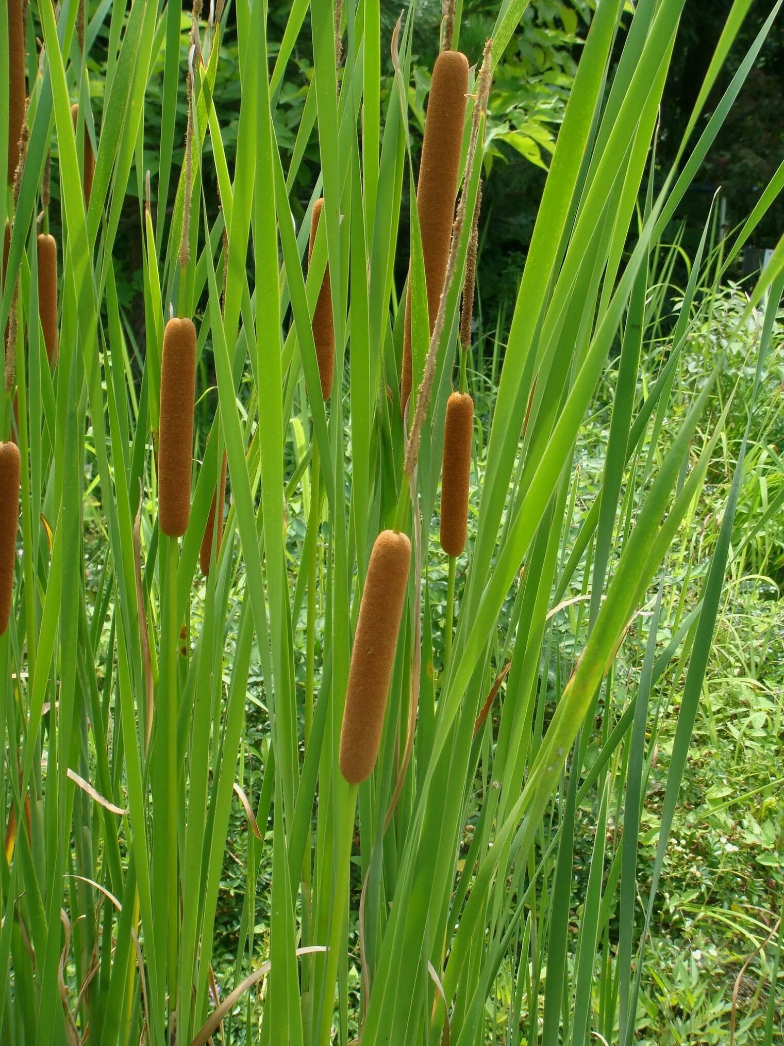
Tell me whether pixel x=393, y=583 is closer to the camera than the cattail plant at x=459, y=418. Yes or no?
Yes

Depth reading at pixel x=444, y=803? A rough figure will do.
113 cm

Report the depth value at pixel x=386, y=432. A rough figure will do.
119 cm

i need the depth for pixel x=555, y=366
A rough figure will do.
110 cm

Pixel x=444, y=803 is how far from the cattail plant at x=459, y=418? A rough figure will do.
31 cm

